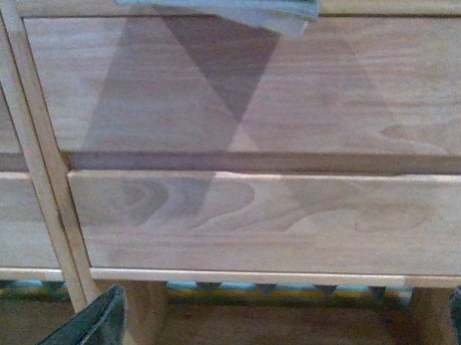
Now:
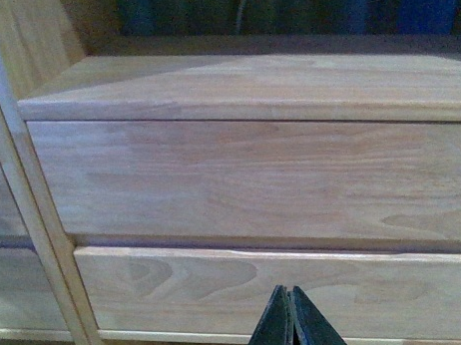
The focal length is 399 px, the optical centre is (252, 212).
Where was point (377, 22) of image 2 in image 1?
hidden
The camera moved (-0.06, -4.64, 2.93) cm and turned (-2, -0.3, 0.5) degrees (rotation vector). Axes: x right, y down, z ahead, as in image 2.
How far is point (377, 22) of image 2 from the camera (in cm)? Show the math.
Same point in image 1: hidden, so can't triangulate
Depth: about 67.2 cm
